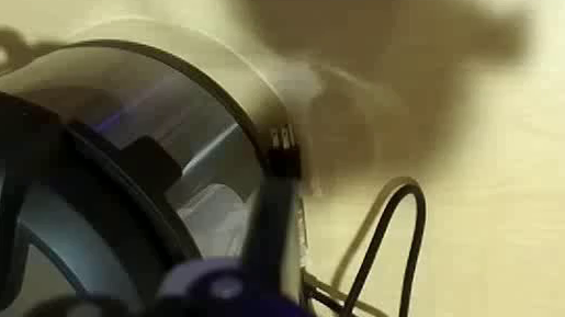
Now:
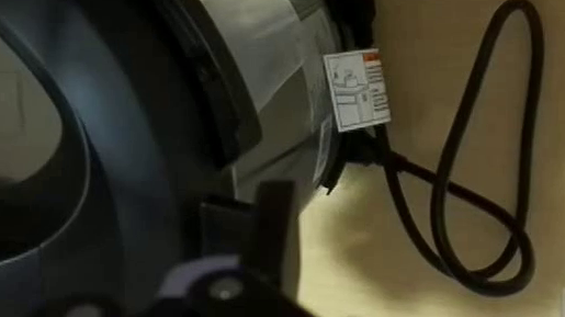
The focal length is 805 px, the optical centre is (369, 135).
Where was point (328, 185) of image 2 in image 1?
hidden
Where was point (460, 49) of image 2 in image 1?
[362, 207]
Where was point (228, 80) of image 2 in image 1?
hidden
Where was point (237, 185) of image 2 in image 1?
out of view
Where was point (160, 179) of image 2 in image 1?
out of view
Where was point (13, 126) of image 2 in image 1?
hidden
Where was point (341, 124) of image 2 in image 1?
hidden
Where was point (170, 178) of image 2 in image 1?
out of view
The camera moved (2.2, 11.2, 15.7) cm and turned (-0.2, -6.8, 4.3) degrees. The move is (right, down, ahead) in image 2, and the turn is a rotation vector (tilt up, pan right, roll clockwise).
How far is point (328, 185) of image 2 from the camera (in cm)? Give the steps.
Same point in image 1: hidden, so can't triangulate
Estimated depth ~ 53.3 cm
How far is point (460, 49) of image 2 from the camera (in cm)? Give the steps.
Same point in image 1: (362, 207)
Lens distortion: small
With the camera's turn undone = (362, 207) rotated by (0.2, 6.8, -4.3) degrees = (463, 201)
Parallax in y = 201 - 49 = 152 px
Pixels from centre = 201 - 135 = 66 px
Depth = (focal length * move down - pixels from centre * move ahead) / parallax = (805 * 11.2 - 66 * 15.7) / 152 = (9016 - 1036.2) / 152 = 7979.8 / 152 = 52.5 cm
